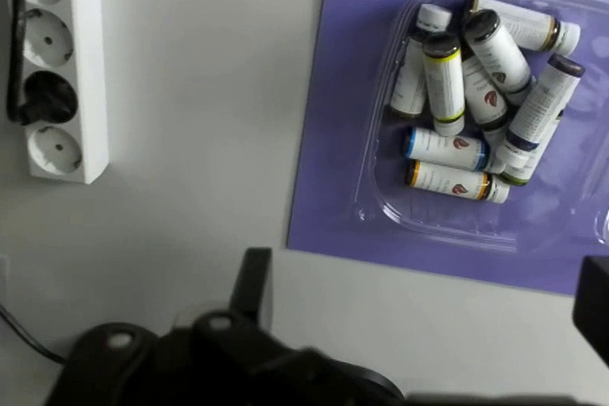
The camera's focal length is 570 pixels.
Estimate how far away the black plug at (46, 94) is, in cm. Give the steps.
Real span ≈ 3.6 cm
Edges: (46, 70), (48, 122)
Span in pixels = √((48 - 46)² + (122 - 70)²) = 52 px
Depth = focal length × real span / span in pixels = 570 × 3.6 / 52 = 39.5 cm
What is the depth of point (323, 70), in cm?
42.2
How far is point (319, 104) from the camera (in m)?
0.436
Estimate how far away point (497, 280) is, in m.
0.506
